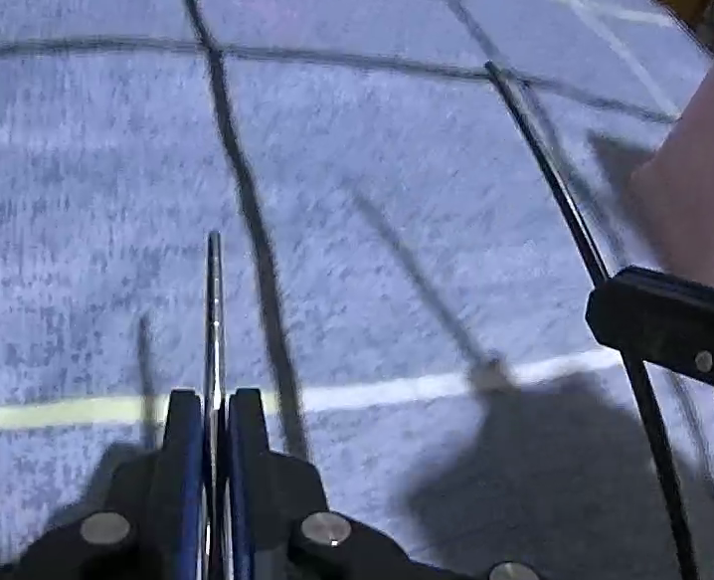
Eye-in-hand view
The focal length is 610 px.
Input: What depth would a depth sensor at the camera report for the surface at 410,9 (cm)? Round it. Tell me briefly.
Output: Roughly 29cm.
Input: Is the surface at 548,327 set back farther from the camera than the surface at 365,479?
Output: Yes
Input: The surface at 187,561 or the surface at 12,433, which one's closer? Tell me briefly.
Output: Should be the surface at 187,561.
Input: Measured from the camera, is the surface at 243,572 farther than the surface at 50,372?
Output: No
